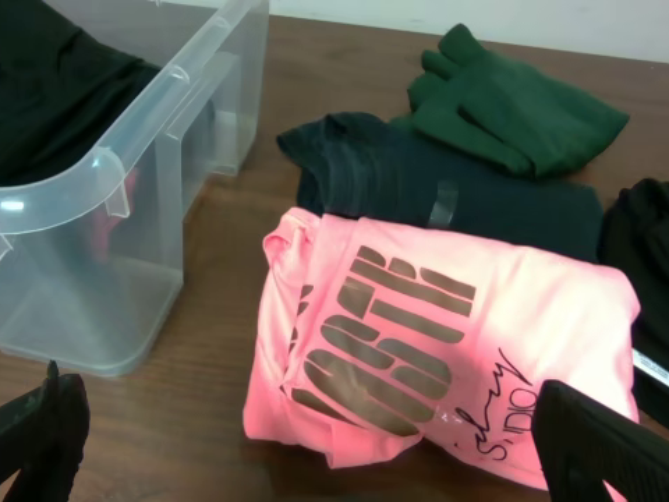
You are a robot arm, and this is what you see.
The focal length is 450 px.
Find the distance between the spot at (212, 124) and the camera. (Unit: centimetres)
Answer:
29.8 centimetres
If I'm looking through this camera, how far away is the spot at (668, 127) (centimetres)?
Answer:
46.4 centimetres
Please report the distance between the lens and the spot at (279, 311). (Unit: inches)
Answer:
8.6 inches
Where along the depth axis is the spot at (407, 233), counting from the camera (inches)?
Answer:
9.6 inches
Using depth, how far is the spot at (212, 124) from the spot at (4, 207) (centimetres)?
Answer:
19.0 centimetres
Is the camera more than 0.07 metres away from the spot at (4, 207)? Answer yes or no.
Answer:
yes
